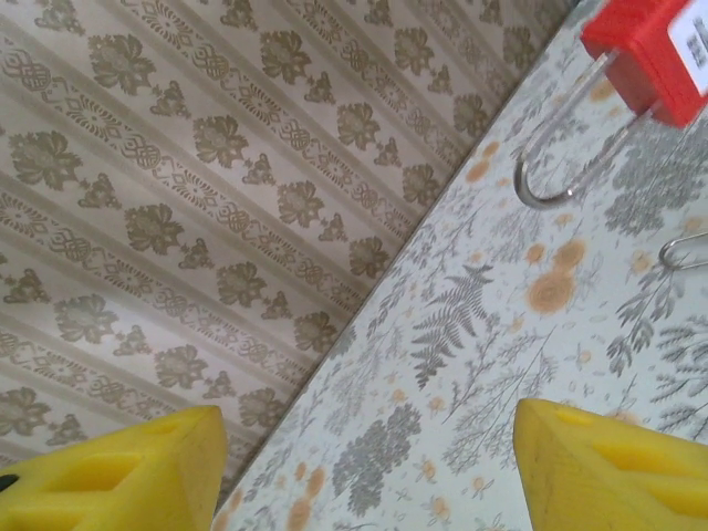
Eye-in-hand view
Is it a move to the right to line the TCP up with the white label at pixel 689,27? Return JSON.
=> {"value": true}
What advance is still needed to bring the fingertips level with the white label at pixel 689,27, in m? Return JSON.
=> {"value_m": 0.050}
